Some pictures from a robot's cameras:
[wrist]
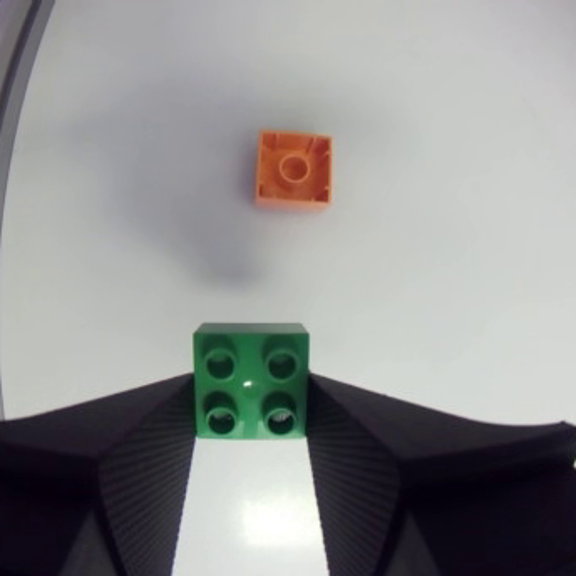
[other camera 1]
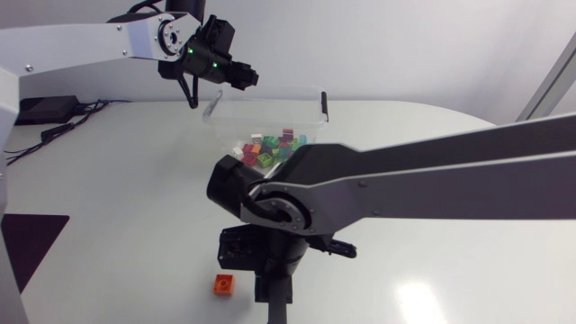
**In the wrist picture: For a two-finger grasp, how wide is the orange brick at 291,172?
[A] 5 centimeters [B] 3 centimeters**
[B]

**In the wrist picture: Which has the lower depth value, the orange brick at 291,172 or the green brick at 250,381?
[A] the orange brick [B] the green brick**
[B]

